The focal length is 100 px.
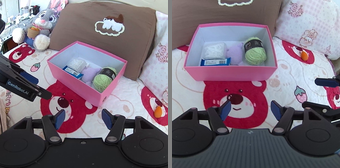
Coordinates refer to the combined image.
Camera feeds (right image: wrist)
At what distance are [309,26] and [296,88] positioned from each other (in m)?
0.331

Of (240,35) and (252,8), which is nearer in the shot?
(252,8)

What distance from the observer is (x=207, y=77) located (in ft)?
0.968

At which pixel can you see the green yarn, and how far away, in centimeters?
[255,53], 32.3 centimeters

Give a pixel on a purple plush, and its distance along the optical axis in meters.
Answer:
[235,54], 0.342 meters

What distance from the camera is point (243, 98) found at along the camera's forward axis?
32.8 cm

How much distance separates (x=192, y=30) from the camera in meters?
0.294

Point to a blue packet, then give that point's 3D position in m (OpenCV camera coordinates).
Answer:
(215, 62), at (-0.147, -0.079, 0.324)

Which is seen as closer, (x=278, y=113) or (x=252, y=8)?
(x=278, y=113)

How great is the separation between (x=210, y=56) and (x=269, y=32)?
0.237 m

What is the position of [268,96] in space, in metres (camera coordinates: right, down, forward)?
(0.045, 0.047, 0.352)

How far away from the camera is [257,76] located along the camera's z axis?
32.5cm

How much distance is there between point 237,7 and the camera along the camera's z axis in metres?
0.277

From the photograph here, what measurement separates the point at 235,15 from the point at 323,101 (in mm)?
553

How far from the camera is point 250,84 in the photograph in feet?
1.161

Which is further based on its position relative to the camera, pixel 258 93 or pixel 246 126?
pixel 258 93

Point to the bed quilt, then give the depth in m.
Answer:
(178, 90), 0.277 m

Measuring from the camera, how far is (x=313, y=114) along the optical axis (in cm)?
8.1

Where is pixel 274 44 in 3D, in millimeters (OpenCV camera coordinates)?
(97, -197, 456)

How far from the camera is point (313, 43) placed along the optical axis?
18.47 inches

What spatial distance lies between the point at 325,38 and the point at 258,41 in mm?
445
